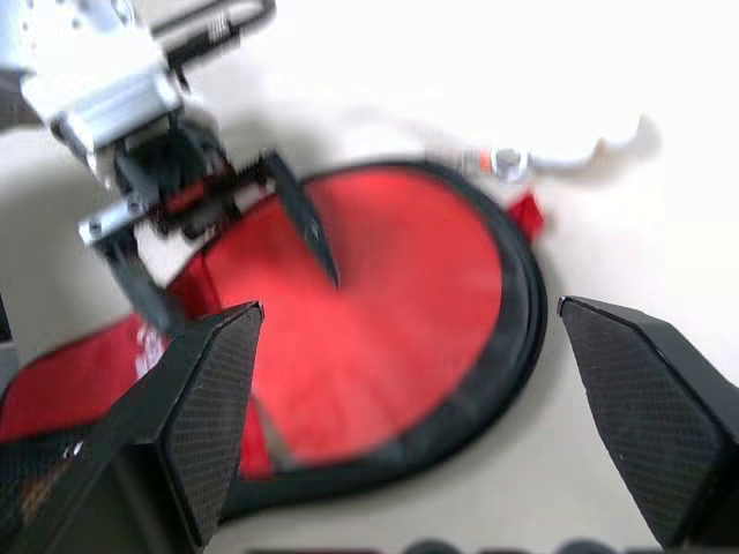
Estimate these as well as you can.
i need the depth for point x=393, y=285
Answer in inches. Maybe 8.5 inches.
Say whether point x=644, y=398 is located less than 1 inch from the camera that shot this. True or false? false
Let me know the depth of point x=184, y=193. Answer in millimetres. Estimated at 189 millimetres.
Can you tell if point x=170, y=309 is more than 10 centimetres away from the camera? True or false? true
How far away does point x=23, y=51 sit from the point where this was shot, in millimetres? Somewhere near 193 millimetres.
